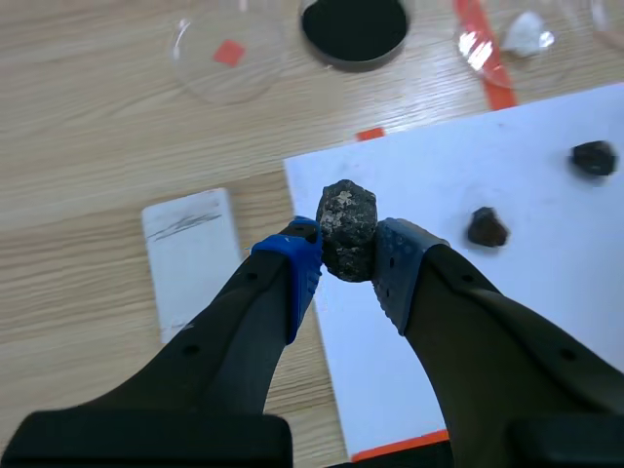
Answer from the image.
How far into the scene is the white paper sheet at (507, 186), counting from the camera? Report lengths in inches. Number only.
10.6
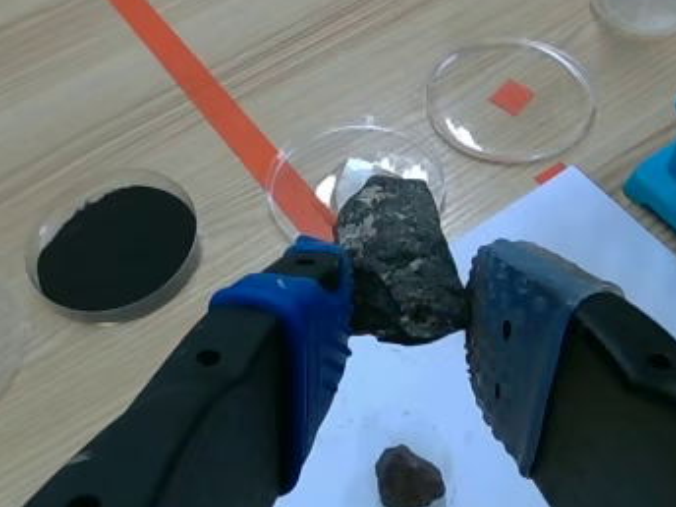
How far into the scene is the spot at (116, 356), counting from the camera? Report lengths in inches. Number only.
14.2
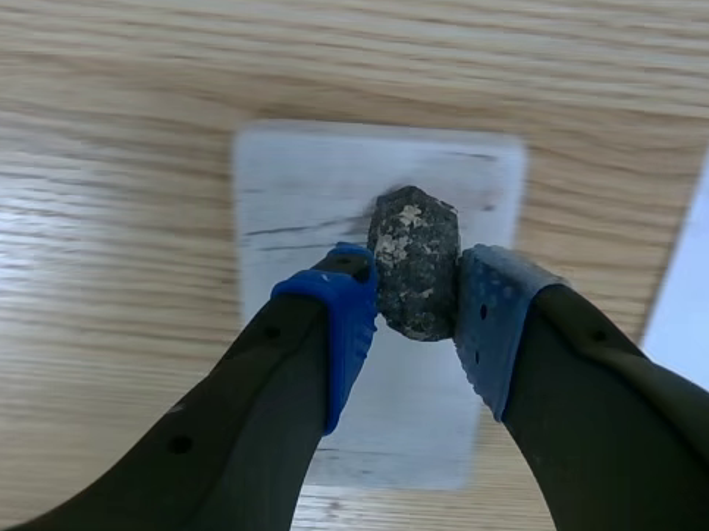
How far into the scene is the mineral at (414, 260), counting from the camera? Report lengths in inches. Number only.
5.4
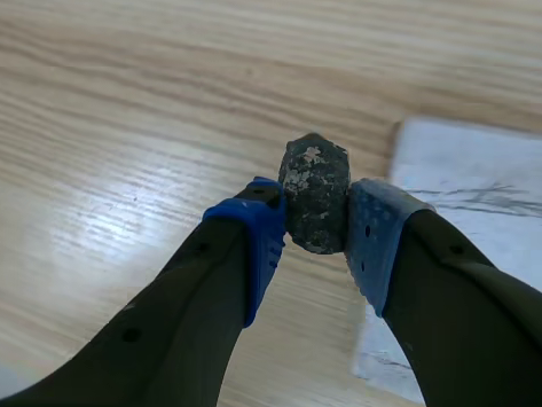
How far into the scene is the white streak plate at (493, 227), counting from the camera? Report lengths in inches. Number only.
5.3
